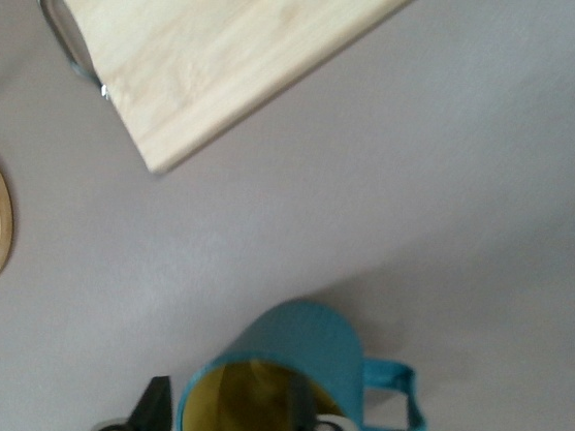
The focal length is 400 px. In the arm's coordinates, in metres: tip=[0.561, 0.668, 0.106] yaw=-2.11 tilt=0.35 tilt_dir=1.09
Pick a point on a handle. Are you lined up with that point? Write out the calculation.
Handle: at (383, 374)
Where the gripper would land: (290, 320)
Offset right in the image ≈ 0.059 m
Offset up in the image ≈ -0.021 m
Image right, in the arm's axes = (cos(yaw), sin(yaw)) = (cos(-2.11), sin(-2.11)) = (-0.513, -0.858)
Image up, in the arm's axes = (-sin(yaw), cos(yaw)) = (0.858, -0.513)
Move = offset right × image right + offset up × image up = 0.059 × (-0.513, -0.858) + (-0.021) × (0.858, -0.513) = (-0.048, -0.040) m
New position = tip + move = (0.561, 0.668) + (-0.048, -0.040) = (0.513, 0.628) m
Length of the move = √((-0.048)² + (-0.040)²) = 0.062 m
Lined up (within 0.02 m)? 0.062 ≥ 0.02, so no
